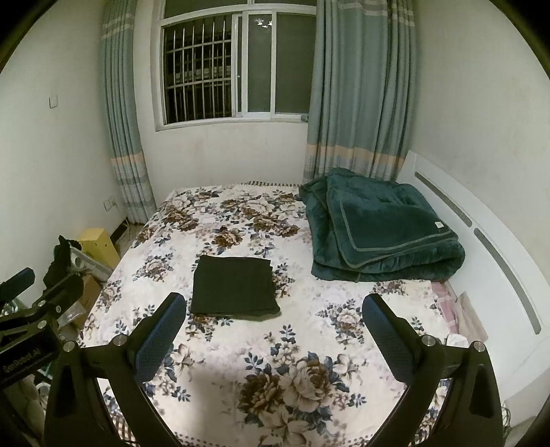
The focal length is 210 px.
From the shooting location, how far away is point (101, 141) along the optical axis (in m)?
1.341

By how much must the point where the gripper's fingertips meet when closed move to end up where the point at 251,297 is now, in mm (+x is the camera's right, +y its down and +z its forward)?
(-97, 205, 636)

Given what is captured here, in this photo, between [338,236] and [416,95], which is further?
[416,95]

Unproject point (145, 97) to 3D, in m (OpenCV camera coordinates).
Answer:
(-1.103, -1.123, 1.314)

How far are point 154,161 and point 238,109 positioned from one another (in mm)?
887

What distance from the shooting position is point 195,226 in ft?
3.959

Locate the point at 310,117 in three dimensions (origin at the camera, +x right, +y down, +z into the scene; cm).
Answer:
(24.0, -82.9, 141.9)

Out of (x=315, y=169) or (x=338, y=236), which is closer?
(x=338, y=236)

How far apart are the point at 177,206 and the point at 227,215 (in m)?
0.402

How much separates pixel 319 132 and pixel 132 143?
1.550 m

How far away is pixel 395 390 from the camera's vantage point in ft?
1.693

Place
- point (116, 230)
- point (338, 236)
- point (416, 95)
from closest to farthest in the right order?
point (338, 236)
point (416, 95)
point (116, 230)

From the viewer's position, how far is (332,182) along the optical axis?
117.2 cm

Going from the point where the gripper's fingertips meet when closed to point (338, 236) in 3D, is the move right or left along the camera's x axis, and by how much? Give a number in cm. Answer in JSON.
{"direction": "right", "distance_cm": 24.6}

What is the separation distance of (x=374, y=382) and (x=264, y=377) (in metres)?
0.376

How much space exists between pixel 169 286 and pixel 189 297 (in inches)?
5.02

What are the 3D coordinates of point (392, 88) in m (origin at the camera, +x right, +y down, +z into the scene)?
(0.857, -1.064, 1.199)

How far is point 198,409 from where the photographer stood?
18.84 inches

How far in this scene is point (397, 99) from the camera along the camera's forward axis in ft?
4.113

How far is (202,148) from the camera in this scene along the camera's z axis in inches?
64.83

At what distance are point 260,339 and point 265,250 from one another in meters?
0.464

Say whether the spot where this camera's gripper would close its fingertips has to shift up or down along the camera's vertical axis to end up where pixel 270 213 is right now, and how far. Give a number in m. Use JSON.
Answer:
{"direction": "up", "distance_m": 0.145}

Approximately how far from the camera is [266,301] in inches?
29.86

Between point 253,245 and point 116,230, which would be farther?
point 116,230

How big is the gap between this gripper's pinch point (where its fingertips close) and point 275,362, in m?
0.652

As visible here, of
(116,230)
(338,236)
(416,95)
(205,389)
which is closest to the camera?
(205,389)

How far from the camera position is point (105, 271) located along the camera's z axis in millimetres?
1272
